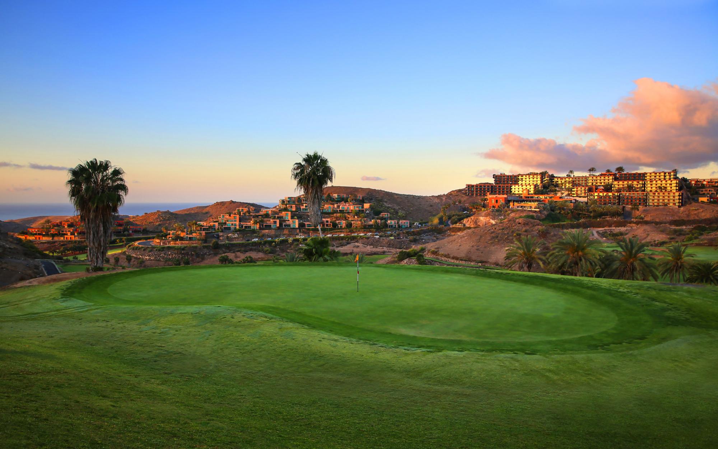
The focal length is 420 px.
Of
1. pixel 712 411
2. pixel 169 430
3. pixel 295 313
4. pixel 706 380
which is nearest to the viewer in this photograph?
pixel 169 430

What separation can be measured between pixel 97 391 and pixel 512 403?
17.1ft

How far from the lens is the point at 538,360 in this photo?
7.63m

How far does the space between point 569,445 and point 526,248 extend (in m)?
27.7

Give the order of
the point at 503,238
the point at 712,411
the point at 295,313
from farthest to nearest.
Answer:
the point at 503,238 > the point at 295,313 > the point at 712,411

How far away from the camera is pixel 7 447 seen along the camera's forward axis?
3.40 metres

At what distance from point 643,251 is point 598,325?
21.1 metres

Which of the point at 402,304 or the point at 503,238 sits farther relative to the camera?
the point at 503,238

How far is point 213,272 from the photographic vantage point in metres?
18.4

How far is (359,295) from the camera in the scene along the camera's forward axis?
13289 millimetres

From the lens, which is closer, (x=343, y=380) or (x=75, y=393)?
(x=75, y=393)

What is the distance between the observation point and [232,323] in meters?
9.20

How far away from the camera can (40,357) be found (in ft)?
19.1

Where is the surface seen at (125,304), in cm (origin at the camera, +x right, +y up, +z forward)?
(-665, -227, 1191)

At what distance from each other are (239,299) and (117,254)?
250 feet

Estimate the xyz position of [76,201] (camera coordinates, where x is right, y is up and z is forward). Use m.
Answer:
(-20.63, 1.69, 30.52)

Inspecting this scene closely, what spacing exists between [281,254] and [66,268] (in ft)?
117

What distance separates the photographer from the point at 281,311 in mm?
10742

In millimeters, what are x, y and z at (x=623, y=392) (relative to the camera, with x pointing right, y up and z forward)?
(3981, -2530, 6305)

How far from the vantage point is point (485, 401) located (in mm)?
5684

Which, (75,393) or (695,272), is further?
(695,272)

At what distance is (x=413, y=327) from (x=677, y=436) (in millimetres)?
5599

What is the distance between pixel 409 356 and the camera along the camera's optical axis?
769 cm
